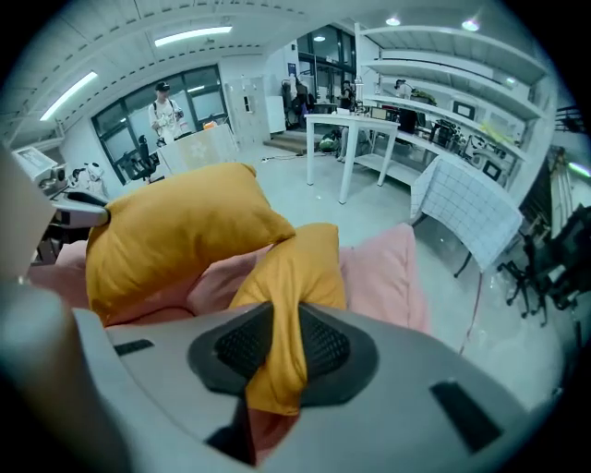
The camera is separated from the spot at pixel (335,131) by 2.2 meters.
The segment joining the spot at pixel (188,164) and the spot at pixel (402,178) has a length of 2.4 meters.
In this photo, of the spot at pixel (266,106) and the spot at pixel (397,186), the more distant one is the spot at pixel (266,106).
